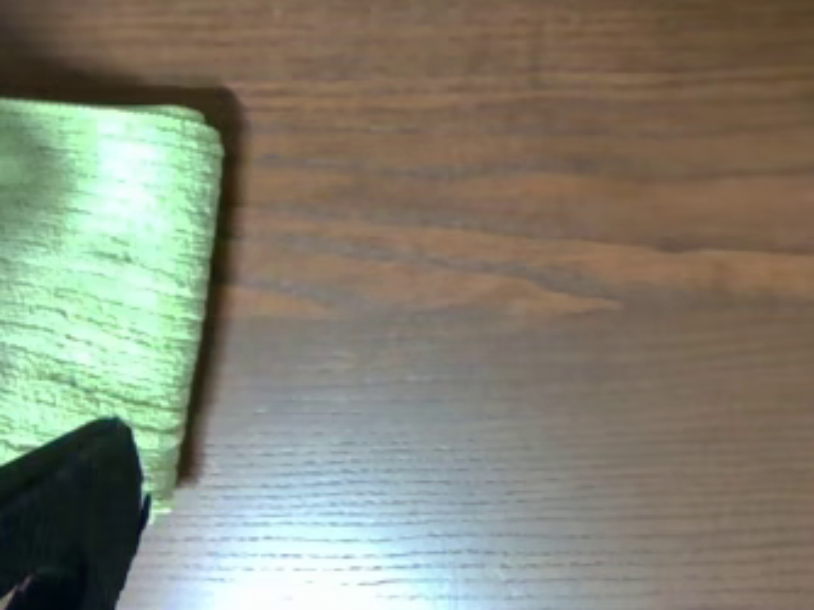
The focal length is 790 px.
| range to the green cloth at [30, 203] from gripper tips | 10.4 in |
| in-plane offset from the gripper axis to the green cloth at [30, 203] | left: 7.1 in / down: 1.9 in |
